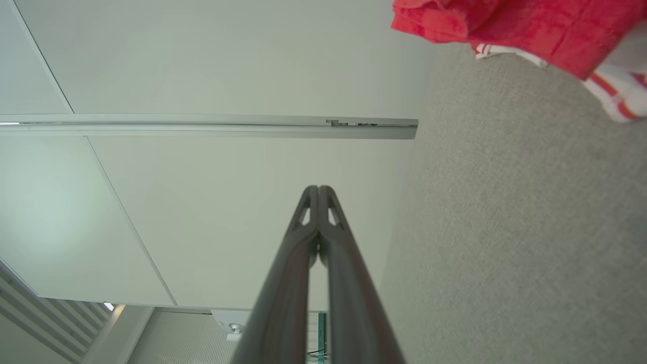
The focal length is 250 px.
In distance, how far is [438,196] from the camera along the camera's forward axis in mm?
289

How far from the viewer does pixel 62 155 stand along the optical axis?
0.747 metres

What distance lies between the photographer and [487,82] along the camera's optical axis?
0.676ft

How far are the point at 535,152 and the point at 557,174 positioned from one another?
21 mm

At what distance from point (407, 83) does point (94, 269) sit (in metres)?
1.460

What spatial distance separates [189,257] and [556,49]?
3.989 ft

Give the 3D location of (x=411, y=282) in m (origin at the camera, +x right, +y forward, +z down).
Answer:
(0.134, 0.371, 0.156)

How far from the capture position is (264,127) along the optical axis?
2.339 feet

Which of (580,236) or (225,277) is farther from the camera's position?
(225,277)

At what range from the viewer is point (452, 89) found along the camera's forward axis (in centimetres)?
27.0

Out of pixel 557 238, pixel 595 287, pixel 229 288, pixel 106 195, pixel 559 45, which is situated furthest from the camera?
pixel 229 288

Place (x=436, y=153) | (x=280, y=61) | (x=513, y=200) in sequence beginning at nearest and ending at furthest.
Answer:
1. (x=513, y=200)
2. (x=436, y=153)
3. (x=280, y=61)

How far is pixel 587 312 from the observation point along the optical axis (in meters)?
0.121

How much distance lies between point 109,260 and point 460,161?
1.372 meters

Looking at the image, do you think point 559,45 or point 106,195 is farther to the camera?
point 106,195

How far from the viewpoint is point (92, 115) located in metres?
0.689

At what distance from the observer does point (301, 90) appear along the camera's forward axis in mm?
649

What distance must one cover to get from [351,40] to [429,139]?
37.8 centimetres

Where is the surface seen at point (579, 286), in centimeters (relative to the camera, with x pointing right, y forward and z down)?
(13.8, 12.6, 5.8)

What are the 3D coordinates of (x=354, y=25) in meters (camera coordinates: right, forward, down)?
(0.073, 0.561, -0.351)

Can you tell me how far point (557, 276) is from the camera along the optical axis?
0.453ft

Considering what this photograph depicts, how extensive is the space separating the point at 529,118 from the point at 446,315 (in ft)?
0.696

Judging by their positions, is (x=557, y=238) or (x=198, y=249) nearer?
(x=557, y=238)
